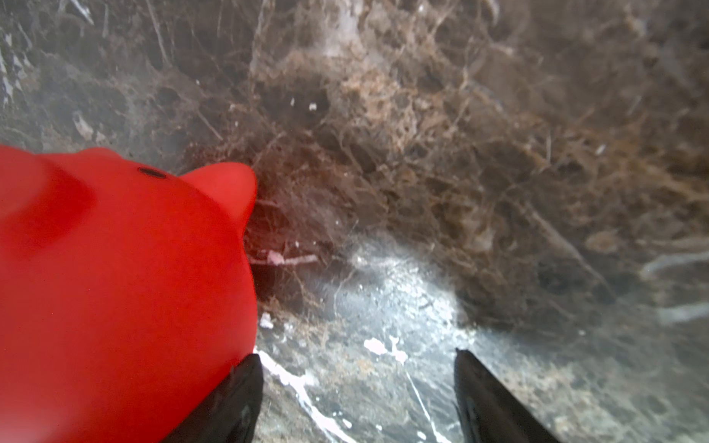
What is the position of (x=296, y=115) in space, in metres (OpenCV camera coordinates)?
(-0.024, -0.040, 0.105)

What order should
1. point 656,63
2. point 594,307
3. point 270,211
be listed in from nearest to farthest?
1. point 656,63
2. point 594,307
3. point 270,211

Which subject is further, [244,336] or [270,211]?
[270,211]

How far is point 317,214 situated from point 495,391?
0.280 ft

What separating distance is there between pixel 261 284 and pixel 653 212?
0.157m

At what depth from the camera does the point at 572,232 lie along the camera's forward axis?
84 millimetres

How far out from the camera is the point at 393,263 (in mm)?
109

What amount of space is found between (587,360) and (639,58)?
0.093 metres

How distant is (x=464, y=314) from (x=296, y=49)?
0.388ft

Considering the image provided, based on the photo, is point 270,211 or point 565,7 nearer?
point 565,7

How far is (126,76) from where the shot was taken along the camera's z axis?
0.130m

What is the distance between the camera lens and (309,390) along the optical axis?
15.0 cm

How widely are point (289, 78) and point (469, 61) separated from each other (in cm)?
6.6

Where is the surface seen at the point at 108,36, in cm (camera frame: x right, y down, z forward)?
(-12.1, -8.5, 12.7)

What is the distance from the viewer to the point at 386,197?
102 mm

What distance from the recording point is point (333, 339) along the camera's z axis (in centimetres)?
13.3

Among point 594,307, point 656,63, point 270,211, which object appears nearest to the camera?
point 656,63

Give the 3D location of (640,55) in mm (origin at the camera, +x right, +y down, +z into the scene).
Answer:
(77, -42, 68)

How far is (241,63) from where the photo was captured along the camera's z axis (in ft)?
0.351

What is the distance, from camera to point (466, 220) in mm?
94

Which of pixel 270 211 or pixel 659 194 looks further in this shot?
pixel 270 211

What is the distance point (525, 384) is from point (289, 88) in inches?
5.83

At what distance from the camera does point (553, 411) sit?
10.4 cm
